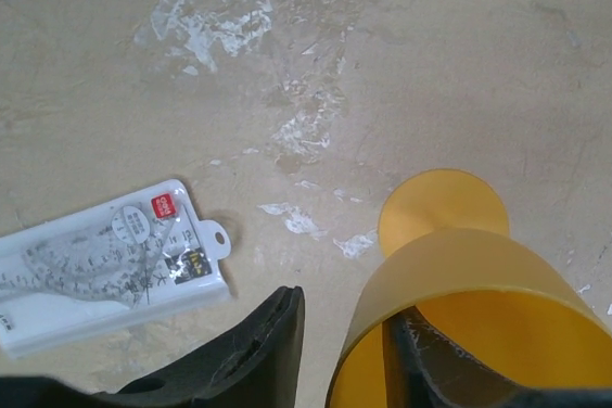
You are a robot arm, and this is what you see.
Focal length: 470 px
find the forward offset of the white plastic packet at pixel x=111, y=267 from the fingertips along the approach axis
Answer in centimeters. 9.6 cm
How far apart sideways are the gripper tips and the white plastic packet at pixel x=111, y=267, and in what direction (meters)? left 0.156 m
